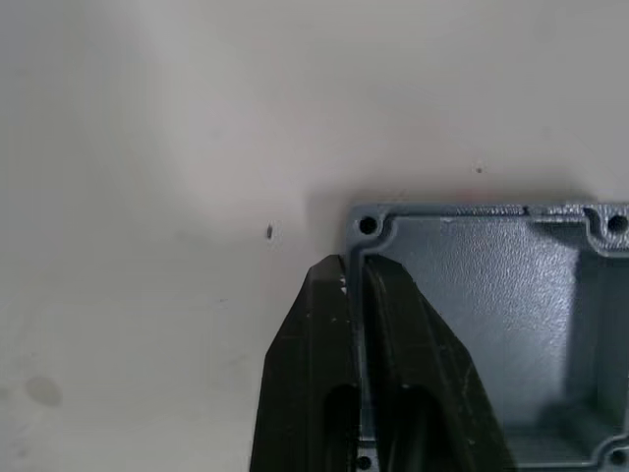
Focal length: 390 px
### Between the spot at pixel (306, 270) and the spot at pixel (495, 163), what's the distance (cm)?
6 centimeters

### Tell me the distance from the viewpoint to the spot at pixel (525, 164). (Unit: cm)
10 centimeters

### How far does the camera sit from the spot at pixel (24, 383) (cm)?
11 centimeters

### Say the depth of the spot at pixel (497, 104). (Unit: cm)
9 centimeters

### Give me the range from the camera to the spot at pixel (495, 163). (Unit: cm)
10 centimeters

### Please compute the straight-line distance between the spot at pixel (24, 383) and the spot at pixel (239, 88). (Unit: cm)
10 centimeters

